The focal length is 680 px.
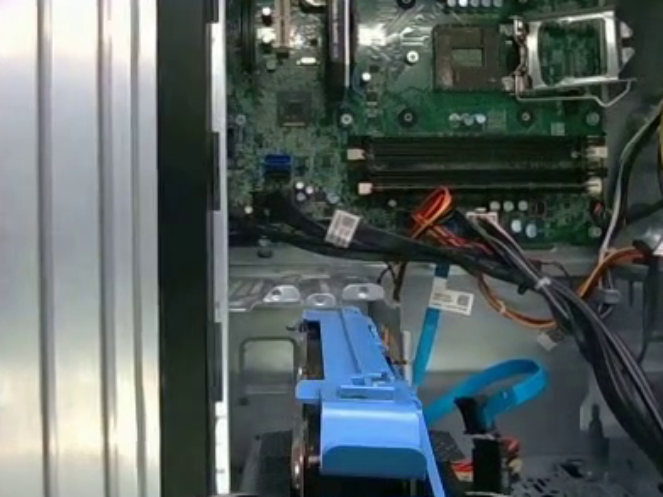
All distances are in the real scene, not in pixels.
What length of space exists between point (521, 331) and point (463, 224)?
10.5 cm

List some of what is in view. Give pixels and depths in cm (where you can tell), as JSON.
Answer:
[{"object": "loose blue flat cable", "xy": [482, 390]}, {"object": "blue carrier", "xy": [358, 426], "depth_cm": 12.2}]

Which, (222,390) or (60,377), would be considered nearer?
(222,390)

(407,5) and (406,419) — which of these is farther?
(407,5)

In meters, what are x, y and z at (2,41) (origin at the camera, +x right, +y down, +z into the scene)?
(-0.215, -0.135, 0.423)

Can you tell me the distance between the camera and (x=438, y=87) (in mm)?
419

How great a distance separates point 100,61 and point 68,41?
0.024 meters

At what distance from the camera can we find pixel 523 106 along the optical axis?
1.390ft

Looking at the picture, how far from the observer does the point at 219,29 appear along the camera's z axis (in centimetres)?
26.5

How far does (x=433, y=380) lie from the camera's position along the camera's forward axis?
44.6cm

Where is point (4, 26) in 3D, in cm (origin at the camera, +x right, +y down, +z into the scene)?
(-21.4, -14.5, 42.2)

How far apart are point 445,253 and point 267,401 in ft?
0.522

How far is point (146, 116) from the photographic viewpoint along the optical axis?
43.3 centimetres

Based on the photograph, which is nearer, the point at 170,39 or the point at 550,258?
the point at 170,39

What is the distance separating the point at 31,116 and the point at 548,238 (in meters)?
0.341

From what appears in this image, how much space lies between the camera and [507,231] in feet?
1.385

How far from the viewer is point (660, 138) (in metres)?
0.411

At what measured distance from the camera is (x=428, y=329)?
0.388 m
